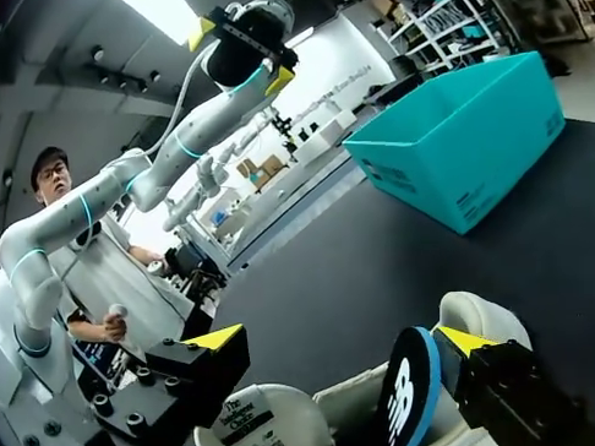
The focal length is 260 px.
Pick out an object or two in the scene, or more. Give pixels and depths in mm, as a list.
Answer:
- white tongue (263, 431): 113 mm

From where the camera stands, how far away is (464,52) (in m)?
2.290

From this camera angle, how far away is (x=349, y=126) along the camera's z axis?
2.076 metres

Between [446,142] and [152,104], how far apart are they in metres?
4.209

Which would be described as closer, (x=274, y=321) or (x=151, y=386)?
(x=151, y=386)

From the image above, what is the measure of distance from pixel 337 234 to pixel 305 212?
0.632m

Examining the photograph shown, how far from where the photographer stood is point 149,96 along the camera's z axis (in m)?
3.084

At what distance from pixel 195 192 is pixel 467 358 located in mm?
1907

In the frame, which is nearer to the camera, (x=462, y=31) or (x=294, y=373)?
(x=294, y=373)

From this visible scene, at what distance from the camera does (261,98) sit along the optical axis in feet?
1.556

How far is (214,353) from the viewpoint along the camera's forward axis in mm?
81

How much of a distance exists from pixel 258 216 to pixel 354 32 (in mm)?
4389

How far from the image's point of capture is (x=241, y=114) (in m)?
0.499

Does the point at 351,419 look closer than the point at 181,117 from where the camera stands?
Yes

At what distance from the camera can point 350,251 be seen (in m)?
0.470

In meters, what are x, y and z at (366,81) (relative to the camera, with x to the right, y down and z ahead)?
(1.176, -2.657, 4.153)

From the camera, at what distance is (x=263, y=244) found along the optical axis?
124.1cm

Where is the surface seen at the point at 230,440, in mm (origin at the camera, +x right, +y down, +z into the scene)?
(-44, 118, 102)
